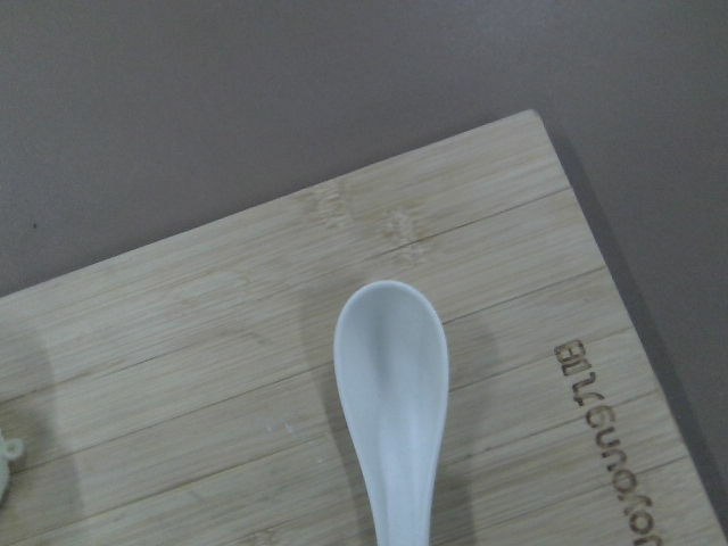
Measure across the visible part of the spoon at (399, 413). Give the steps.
Physical size ~ 3.1 cm
Opposite edges: (345, 413), (445, 413)
Size in the image = 445 - 345 = 100 px
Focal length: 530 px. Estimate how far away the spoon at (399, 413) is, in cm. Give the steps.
Depth = focal length * physical size / size in the image = 530 * 3.1 / 100 = 16.4 cm
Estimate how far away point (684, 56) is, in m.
0.212
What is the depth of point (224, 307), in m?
0.190
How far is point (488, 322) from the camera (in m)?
0.183
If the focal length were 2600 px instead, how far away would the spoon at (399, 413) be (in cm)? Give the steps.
Depth = focal length * physical size / size in the image = 2600 * 3.1 / 100 = 80.6 cm
